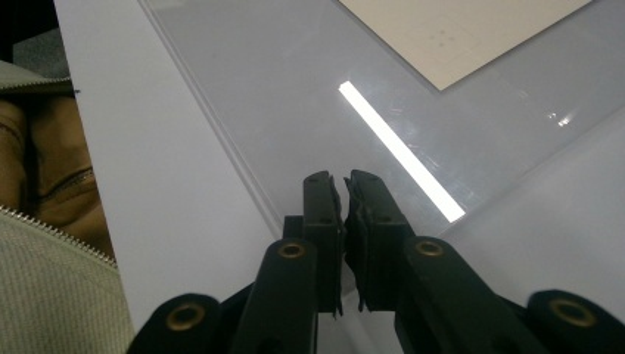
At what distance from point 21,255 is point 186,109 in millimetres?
92

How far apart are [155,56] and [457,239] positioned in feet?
0.560

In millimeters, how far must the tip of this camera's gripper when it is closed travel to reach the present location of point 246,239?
38

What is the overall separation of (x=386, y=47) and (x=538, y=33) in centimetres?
6.8

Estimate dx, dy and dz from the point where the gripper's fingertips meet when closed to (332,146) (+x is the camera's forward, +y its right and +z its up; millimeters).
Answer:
(9, -1, 18)

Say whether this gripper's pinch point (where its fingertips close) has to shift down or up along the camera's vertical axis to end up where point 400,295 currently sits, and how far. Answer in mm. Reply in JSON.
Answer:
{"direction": "down", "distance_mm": 20}

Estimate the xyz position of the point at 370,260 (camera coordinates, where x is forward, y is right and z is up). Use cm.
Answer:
(7.5, 1.4, -2.0)

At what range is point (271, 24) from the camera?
17.0 cm

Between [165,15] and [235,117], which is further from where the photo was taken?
[165,15]

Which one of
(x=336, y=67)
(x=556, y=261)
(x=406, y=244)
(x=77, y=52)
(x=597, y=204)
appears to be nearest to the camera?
(x=406, y=244)

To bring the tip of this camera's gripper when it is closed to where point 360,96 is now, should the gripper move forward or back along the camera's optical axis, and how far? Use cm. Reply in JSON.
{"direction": "forward", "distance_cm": 2.3}

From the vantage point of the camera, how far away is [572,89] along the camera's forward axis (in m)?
0.121

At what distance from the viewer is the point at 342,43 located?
6.24 inches

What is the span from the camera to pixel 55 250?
0.141m

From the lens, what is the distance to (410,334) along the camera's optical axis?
66mm

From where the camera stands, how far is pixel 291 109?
0.446 feet

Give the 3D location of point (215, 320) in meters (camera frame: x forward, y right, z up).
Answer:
(0.053, -0.016, -0.024)

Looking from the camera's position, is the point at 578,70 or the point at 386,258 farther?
the point at 578,70

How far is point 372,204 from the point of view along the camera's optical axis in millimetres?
81

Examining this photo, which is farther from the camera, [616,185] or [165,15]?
[165,15]

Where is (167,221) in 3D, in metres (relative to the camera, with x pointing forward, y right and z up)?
(0.127, -0.058, -0.018)

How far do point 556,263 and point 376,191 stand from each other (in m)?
0.055

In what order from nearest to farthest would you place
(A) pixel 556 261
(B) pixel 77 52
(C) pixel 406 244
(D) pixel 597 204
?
(C) pixel 406 244 < (A) pixel 556 261 < (D) pixel 597 204 < (B) pixel 77 52

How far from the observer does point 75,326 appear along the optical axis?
135 millimetres

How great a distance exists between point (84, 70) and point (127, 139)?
2.37 inches

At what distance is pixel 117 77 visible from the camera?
0.168 metres

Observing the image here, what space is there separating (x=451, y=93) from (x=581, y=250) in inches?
2.78
